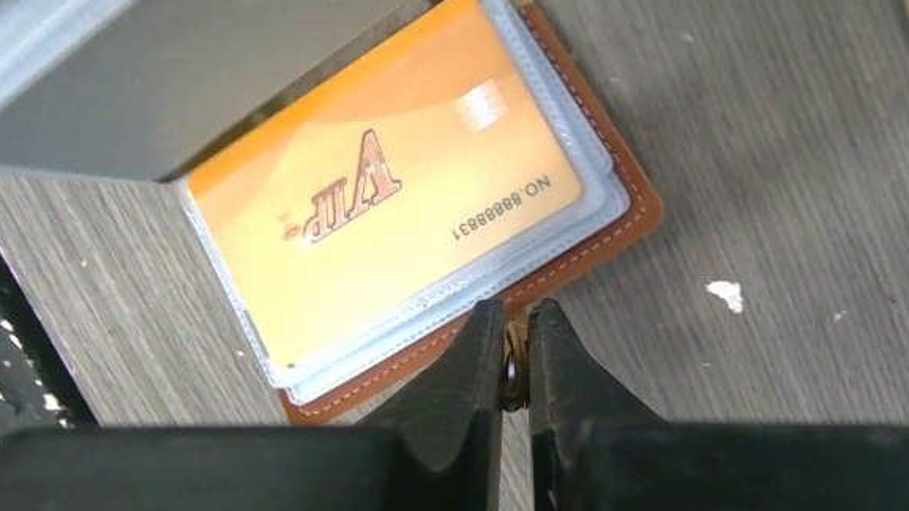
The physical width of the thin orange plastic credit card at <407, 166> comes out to 2 inches.
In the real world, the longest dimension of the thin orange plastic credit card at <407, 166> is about 3 inches.
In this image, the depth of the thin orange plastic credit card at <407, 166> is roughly 6 inches.
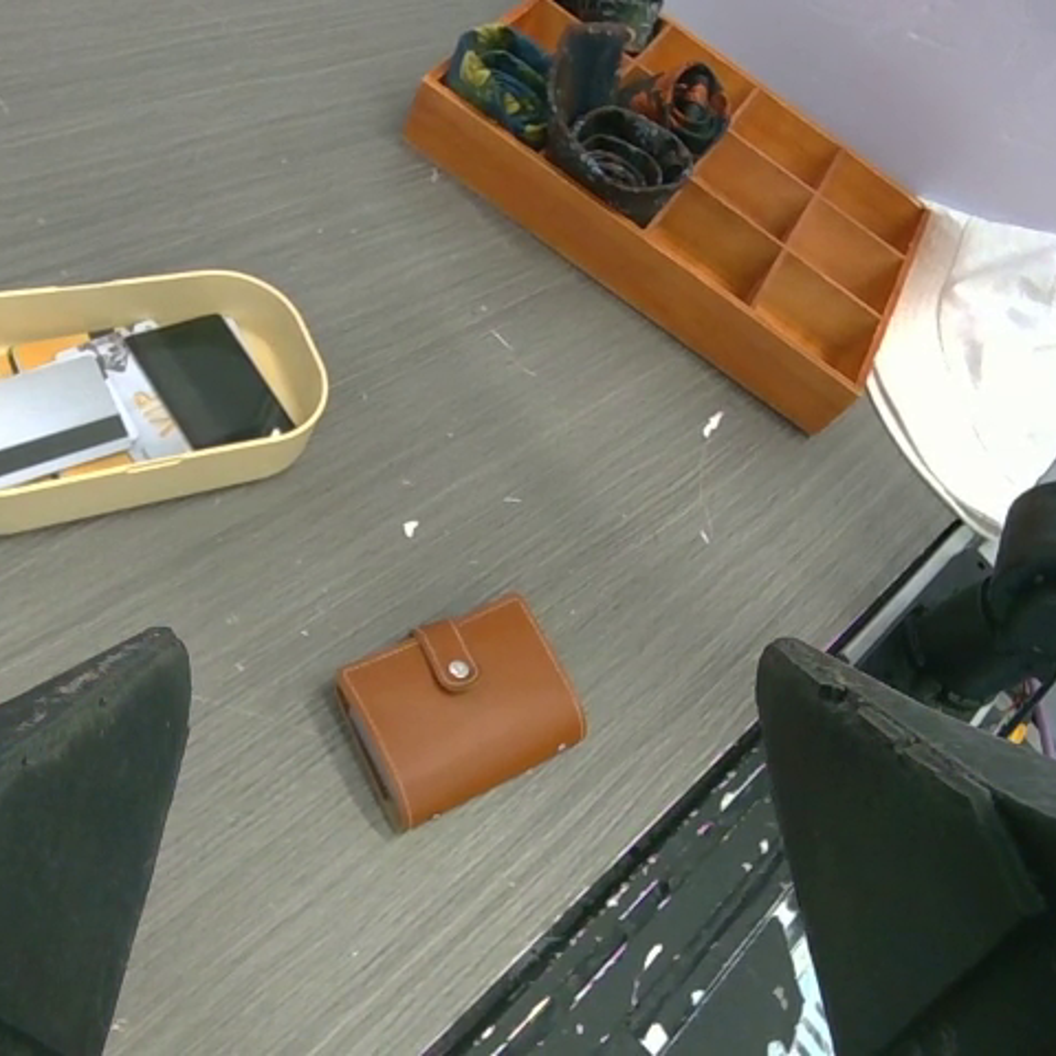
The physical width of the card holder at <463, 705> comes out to 4 inches.
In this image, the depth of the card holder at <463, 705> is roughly 17 inches.
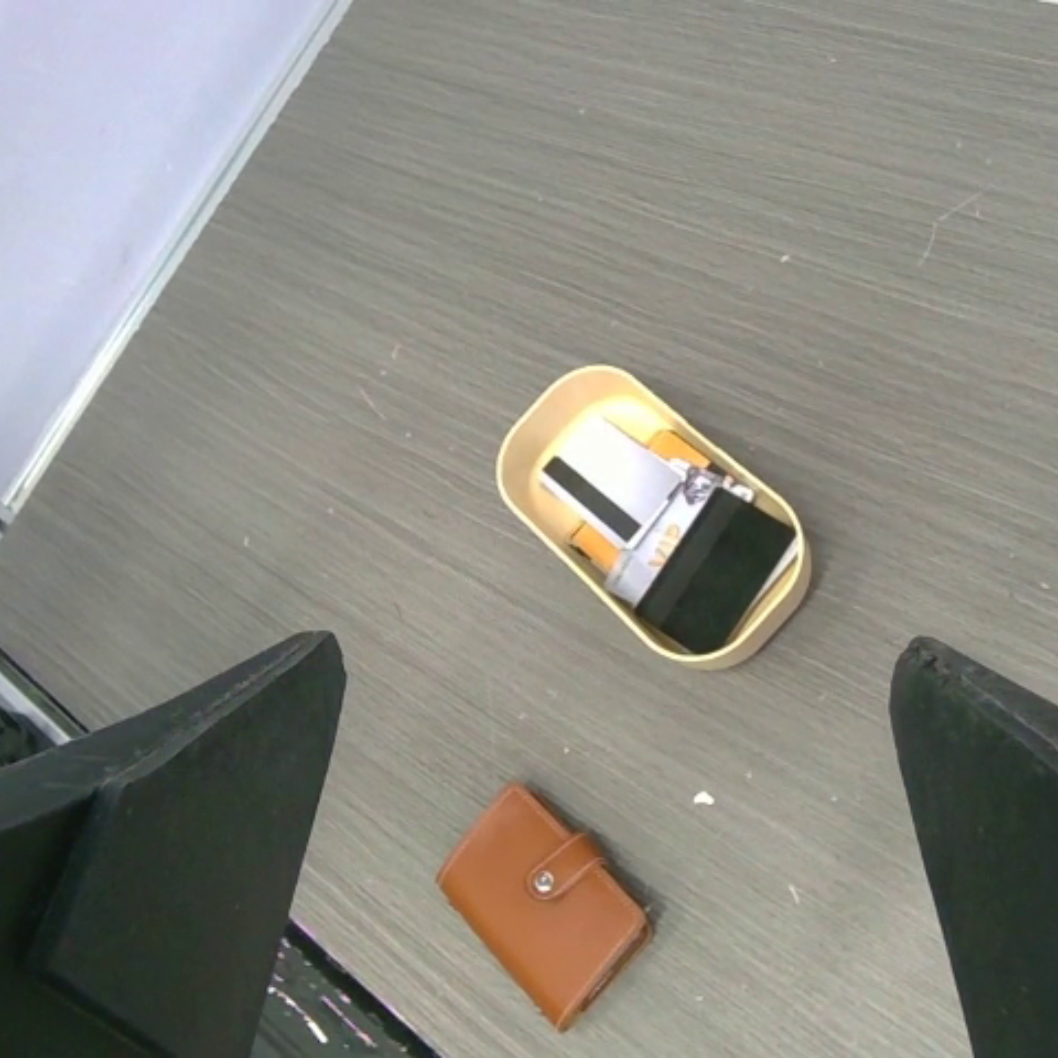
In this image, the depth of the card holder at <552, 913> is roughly 19 inches.
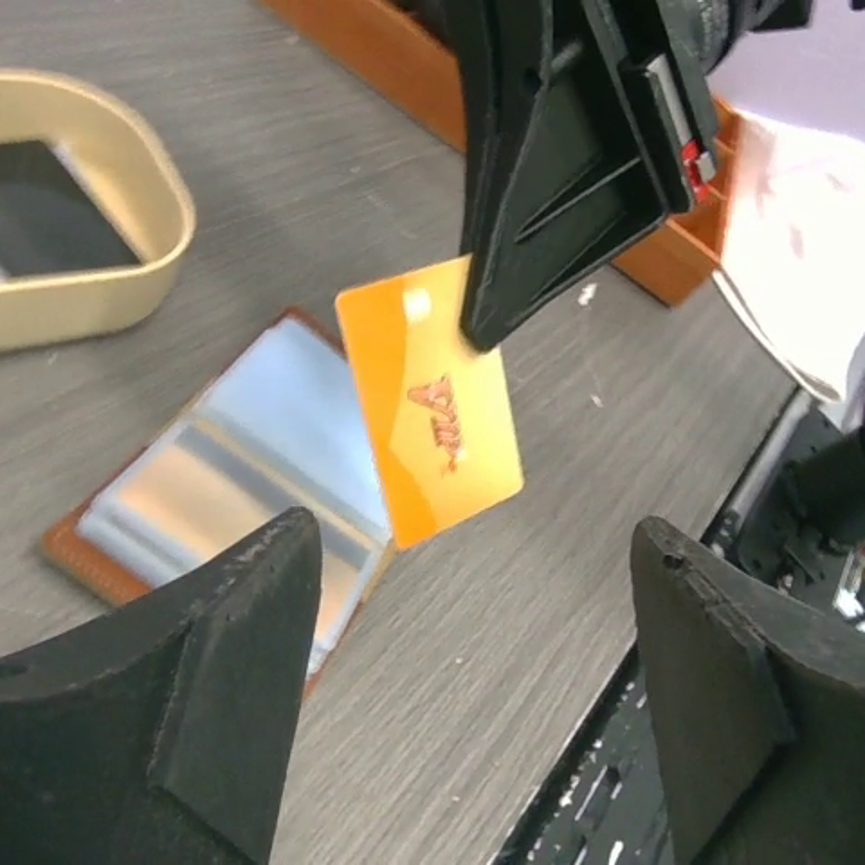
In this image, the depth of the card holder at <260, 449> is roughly 12 inches.
